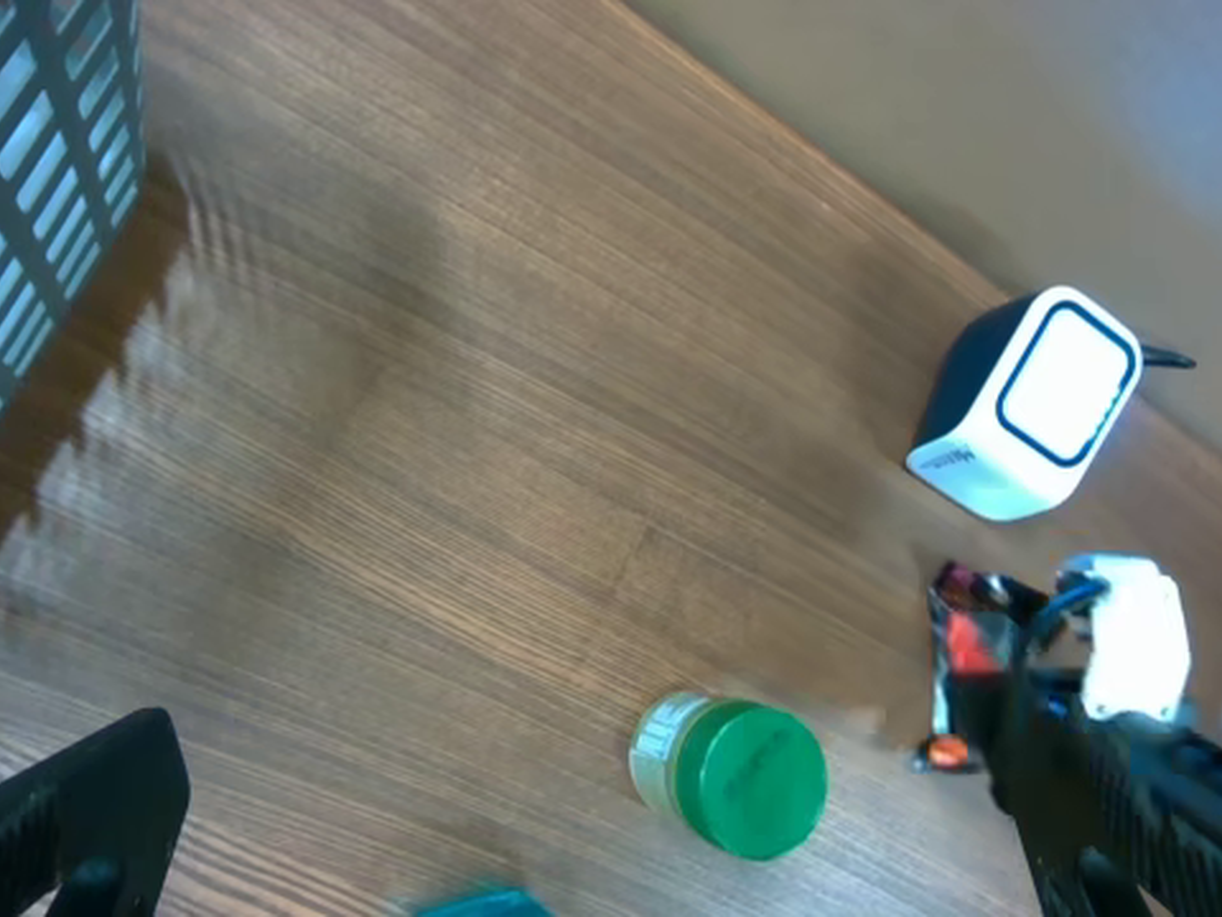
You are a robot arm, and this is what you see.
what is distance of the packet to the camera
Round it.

around 47 centimetres

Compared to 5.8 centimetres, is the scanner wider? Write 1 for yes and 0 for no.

1

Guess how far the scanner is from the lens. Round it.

around 48 centimetres

